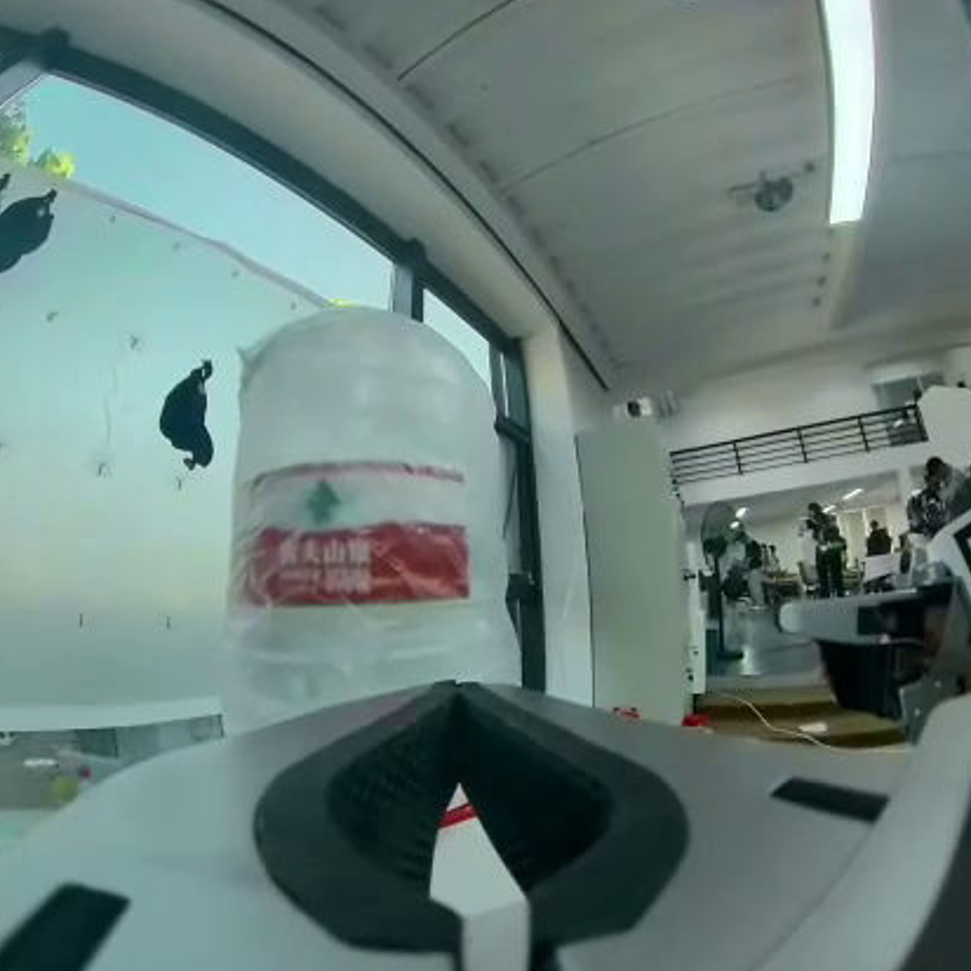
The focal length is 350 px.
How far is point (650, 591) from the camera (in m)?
1.500
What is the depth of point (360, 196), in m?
1.204
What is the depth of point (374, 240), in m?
1.346
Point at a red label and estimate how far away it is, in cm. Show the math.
Location: (393, 560)
Endpoints: (247, 567), (468, 560)
Size in pixels = sqrt((468 - 247)^2 + (567 - 560)^2) = 221 px
Actual size: about 16.6 cm
Depth = focal length * actual size / size in pixels = 350 * 16.6 / 221 = 26.3 cm
